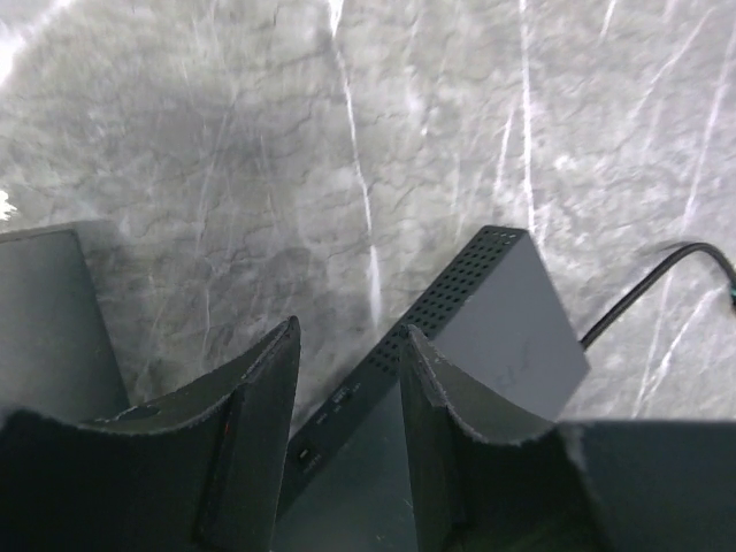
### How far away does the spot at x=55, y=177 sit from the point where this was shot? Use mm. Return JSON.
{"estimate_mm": 123}

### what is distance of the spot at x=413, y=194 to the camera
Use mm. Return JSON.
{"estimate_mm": 189}

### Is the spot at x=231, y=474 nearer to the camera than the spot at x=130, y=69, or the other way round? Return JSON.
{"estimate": "spot at x=231, y=474"}

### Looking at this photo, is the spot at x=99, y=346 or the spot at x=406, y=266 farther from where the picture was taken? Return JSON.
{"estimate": "spot at x=406, y=266"}

